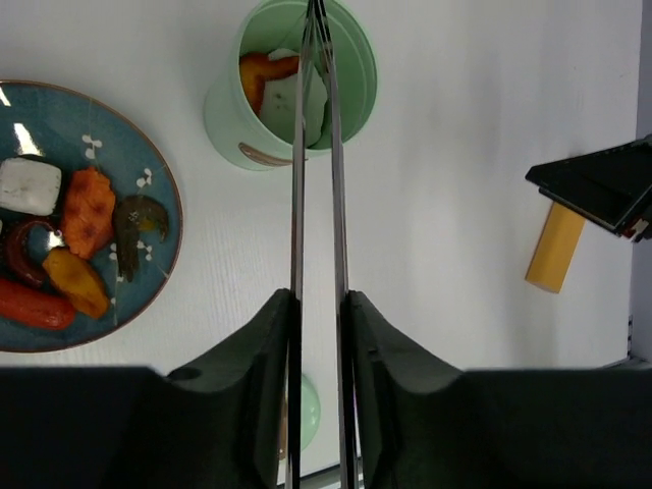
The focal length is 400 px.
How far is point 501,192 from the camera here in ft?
1.798

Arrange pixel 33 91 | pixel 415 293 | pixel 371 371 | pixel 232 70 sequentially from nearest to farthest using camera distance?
pixel 371 371
pixel 232 70
pixel 33 91
pixel 415 293

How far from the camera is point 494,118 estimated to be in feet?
1.737

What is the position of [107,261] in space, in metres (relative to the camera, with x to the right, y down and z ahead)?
(-0.196, 0.012, 0.352)

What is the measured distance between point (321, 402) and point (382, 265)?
0.178 metres

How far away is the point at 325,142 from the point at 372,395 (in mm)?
241

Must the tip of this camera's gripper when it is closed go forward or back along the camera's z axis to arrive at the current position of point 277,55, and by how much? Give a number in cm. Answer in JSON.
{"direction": "forward", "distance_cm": 17.8}

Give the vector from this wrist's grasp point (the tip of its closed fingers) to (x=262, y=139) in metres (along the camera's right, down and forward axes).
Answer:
(-0.043, -0.094, 0.122)

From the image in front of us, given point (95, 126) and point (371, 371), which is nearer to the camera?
point (371, 371)

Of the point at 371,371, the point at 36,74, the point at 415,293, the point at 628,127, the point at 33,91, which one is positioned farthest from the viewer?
the point at 628,127

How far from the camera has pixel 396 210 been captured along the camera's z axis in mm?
481

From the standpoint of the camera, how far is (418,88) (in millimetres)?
476

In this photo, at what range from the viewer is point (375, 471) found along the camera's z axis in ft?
0.254

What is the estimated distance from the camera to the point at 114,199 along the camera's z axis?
0.340 metres

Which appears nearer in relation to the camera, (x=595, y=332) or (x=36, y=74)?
(x=36, y=74)

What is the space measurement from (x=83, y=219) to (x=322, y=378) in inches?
11.70

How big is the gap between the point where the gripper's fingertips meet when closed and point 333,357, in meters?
0.336

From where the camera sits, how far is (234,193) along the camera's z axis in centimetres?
40.2

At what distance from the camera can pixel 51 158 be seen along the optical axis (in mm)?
326

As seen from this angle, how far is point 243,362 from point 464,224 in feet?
1.605

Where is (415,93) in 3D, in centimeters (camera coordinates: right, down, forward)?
(10.5, -18.6, 47.5)

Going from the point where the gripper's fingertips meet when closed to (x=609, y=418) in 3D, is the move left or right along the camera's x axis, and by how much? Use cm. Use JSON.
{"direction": "right", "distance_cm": 2.5}

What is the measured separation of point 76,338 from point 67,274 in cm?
5.5

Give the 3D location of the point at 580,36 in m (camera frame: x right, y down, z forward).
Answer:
(0.373, -0.314, 0.580)

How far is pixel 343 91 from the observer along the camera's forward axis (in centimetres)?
31.0

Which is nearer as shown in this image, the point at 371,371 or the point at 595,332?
the point at 371,371
